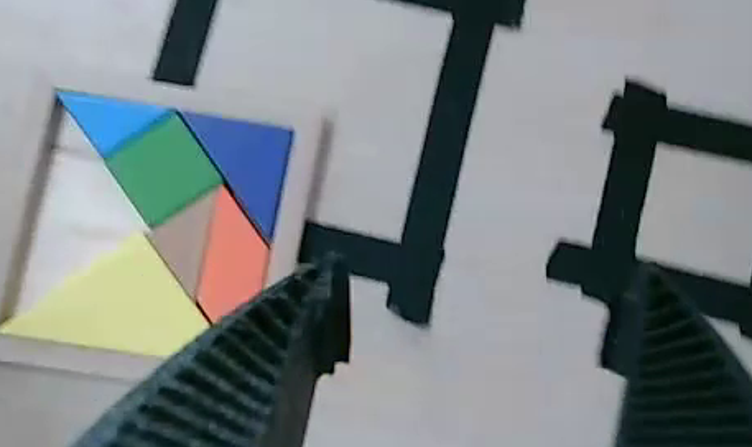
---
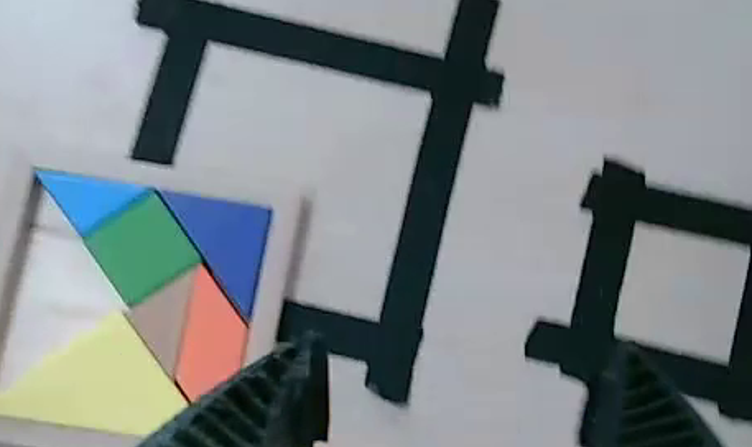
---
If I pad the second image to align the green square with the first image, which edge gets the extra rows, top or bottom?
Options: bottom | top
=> bottom
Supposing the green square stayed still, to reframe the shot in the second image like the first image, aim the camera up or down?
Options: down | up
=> down
